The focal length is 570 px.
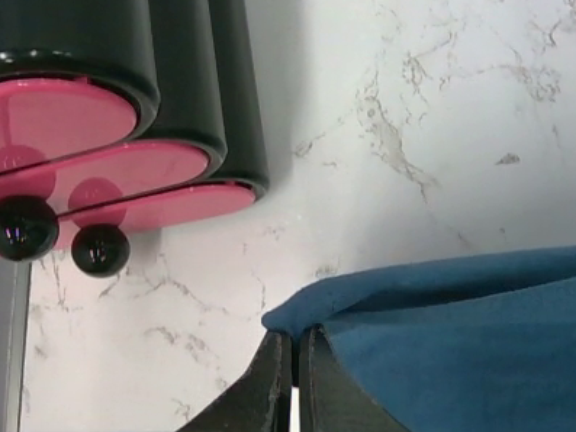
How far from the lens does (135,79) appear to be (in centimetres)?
18.2

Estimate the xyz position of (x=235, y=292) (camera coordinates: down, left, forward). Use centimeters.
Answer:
(4.4, 3.0, 32.2)

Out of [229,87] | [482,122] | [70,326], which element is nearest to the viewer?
[229,87]

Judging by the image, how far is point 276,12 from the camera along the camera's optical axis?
351mm

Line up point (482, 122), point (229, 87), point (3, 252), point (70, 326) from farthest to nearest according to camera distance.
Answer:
point (70, 326), point (482, 122), point (229, 87), point (3, 252)

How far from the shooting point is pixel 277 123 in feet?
1.10

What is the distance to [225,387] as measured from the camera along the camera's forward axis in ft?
1.02

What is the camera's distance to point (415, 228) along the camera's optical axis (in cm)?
30.0

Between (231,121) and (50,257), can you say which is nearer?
(231,121)

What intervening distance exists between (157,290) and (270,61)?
151mm

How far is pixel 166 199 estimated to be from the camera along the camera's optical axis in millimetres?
284

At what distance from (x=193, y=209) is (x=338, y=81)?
110 mm

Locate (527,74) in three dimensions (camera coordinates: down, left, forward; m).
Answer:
(-0.074, -0.125, 0.300)

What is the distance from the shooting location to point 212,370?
316 millimetres

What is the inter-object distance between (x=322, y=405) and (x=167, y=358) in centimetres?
25.2

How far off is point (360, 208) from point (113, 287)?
15.7 centimetres

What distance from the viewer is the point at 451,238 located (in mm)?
294

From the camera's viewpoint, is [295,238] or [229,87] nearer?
[229,87]

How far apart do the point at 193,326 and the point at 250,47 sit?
160mm

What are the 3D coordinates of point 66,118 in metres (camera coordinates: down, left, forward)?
(-0.031, 0.072, 0.188)

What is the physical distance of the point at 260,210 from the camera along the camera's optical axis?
12.91 inches

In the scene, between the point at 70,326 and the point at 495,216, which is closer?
the point at 495,216

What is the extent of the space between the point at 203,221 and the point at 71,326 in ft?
0.35
